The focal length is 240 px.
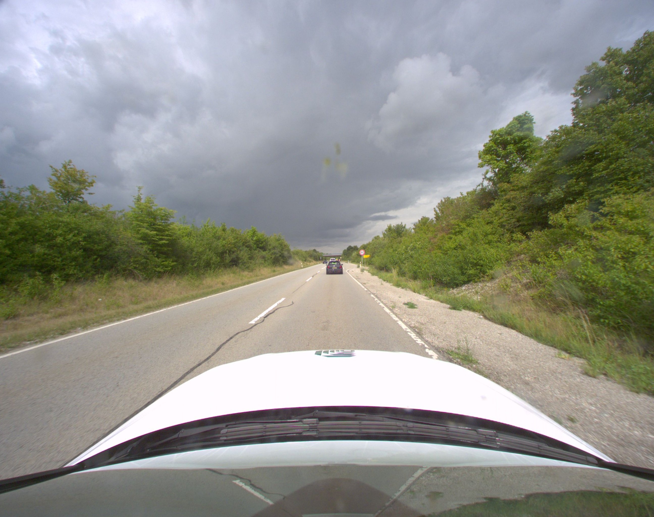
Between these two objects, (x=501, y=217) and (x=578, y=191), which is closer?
(x=578, y=191)

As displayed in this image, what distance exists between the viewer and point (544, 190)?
9827 millimetres

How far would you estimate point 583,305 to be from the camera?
566 centimetres

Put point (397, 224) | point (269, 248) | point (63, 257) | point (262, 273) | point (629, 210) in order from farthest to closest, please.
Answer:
point (397, 224) > point (269, 248) > point (262, 273) > point (63, 257) > point (629, 210)

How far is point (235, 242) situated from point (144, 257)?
41.8 ft

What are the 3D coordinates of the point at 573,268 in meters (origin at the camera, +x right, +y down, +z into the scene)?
(5.86, 0.29, 5.93)

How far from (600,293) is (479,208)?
38.3 ft

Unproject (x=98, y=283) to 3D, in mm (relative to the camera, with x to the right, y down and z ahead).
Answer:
(-10188, 1123, 10702)

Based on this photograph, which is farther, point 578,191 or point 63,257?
point 63,257

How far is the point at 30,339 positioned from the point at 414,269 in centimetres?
1594

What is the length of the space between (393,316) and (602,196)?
313 inches

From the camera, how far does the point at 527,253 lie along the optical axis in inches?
348

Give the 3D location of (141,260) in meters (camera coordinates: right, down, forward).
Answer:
(-10.14, 0.19, 13.04)

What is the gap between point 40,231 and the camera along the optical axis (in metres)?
9.23

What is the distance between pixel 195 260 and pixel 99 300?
31.6 feet

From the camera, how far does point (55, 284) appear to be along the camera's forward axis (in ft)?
28.3

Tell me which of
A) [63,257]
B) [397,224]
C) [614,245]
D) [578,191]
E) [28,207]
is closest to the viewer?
[614,245]

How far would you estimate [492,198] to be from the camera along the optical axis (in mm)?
15247

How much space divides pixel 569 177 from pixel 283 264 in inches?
1598

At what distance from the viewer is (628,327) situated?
4.52m

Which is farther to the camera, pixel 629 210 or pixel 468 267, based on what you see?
pixel 468 267

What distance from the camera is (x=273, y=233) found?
49.1m

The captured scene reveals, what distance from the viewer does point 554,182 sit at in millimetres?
9304
